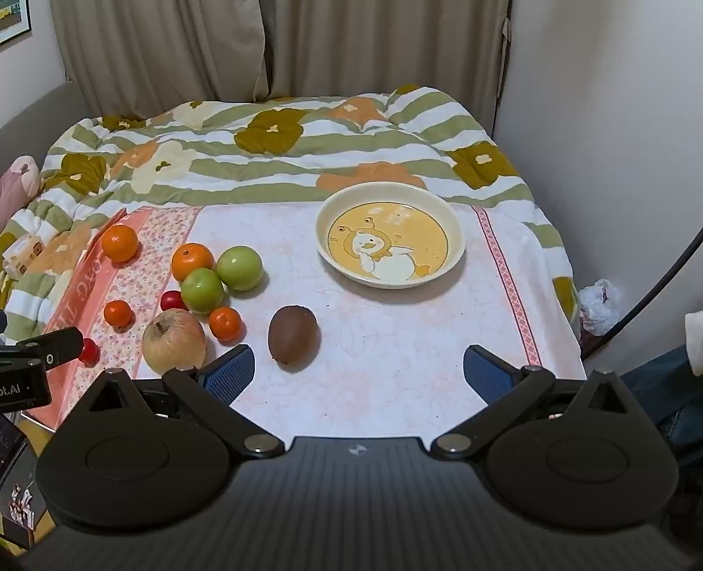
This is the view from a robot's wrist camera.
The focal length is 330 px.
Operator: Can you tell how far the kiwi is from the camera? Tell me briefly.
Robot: The kiwi sits 322 millimetres from the camera.
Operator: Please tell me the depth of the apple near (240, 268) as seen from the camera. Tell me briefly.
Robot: The estimated depth of the apple near (240, 268) from the camera is 365 millimetres.
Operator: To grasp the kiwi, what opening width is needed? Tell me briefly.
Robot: Measured across, the kiwi comes to 51 millimetres.
